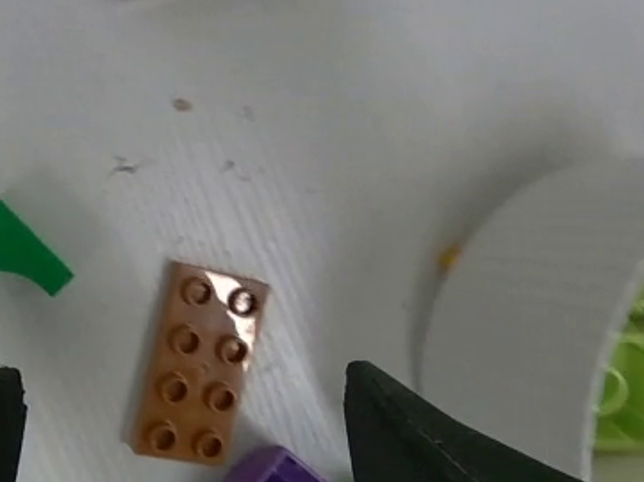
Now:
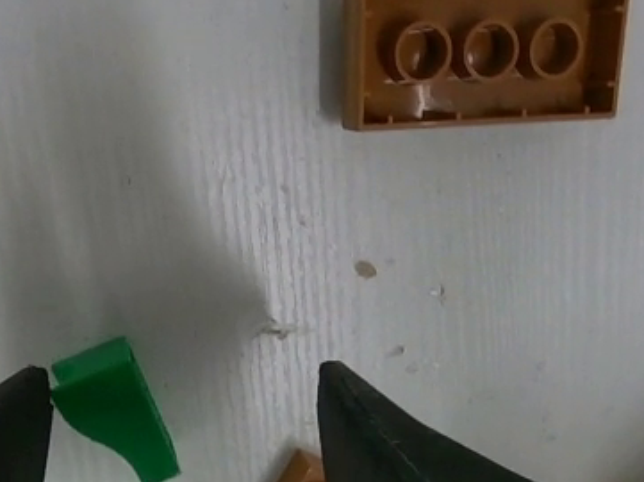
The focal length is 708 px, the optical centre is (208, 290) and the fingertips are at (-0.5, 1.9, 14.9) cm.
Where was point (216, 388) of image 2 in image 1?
[92, 221]
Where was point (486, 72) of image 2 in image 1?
out of view
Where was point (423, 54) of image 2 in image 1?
out of view
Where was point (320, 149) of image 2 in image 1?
[116, 19]
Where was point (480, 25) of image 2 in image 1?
out of view
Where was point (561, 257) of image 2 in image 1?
[331, 64]
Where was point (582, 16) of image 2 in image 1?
out of view
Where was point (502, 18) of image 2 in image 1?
out of view
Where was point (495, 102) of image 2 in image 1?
out of view
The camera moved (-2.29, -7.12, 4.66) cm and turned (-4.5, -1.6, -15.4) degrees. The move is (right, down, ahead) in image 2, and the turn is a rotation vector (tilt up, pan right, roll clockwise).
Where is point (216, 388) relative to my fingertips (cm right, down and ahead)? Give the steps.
Same point in image 1: (92, 221)
Lens distortion: small
With the camera's turn undone = (92, 221) rotated by (4.5, 1.6, 15.4) degrees = (141, 139)
Parallax in y = 139 - 388 = -249 px
Pixels from centre = 139 - 290 = -151 px
Depth = (focal length * move down - pixels from centre * move ahead) / parallax = (708 * (-7.12) - (-151) * 4.66) / (-249) = (-5040.96 - (-703.66)) / (-249) = -4337.3 / (-249) = 17.4 cm
Right of the camera = (x - centre x) * depth / focal length = (216 - 208) * 17.4 / 708 = 0.2 cm
Down from the camera = (y - centre y) * depth / focal length = (388 - 290) * 17.4 / 708 = 2.4 cm
Offset = (right, down, depth) - fingertips = (0.2, 2.4, 17.4) - (-0.5, 1.9, 14.9) = (0.7, 0.5, 2.5) cm
Is that point where the fingertips would close? no
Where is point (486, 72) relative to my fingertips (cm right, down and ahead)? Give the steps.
Same point in image 1: out of view, so can't triangulate
Estimated depth ~ 15.6 cm
Right of the camera = (x - centre x) * depth / focal length = (486 - 208) * 15.6 / 708 = 6.1 cm
Down from the camera = (y - centre y) * depth / focal length = (72 - 290) * 15.6 / 708 = -4.8 cm
Offset = (right, down, depth) - fingertips = (6.1, -4.8, 15.6) - (-0.5, 1.9, 14.9) = (6.6, -6.7, 0.7) cm
Is that point where the fingertips would close? no
